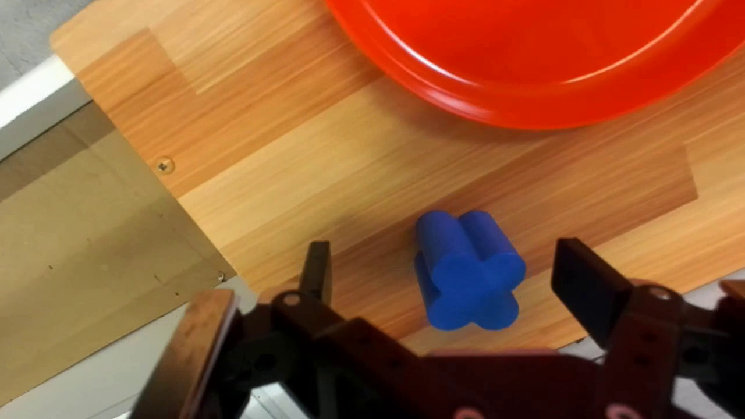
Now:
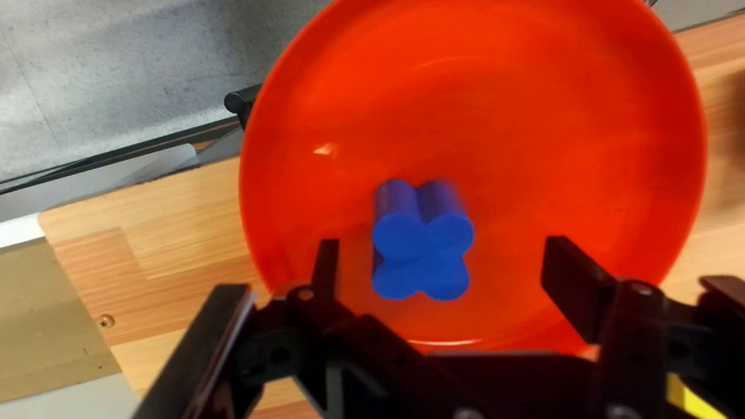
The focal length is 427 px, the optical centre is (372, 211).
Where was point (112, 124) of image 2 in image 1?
hidden
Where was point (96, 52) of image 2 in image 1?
hidden
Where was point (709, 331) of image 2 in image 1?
on the gripper
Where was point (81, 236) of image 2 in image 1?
[106, 53]
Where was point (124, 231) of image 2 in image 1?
[155, 31]
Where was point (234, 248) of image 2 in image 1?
[291, 16]
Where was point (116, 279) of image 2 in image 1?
[162, 103]
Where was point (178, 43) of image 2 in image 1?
out of view
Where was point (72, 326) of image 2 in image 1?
[136, 251]
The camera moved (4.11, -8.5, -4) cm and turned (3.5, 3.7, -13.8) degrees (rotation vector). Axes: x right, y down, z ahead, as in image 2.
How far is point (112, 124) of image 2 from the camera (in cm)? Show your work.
In image 1: hidden, so can't triangulate
Depth by eye ≈ 76.5 cm
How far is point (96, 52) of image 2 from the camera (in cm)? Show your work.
In image 1: hidden, so can't triangulate
Depth by eye ≈ 72.5 cm
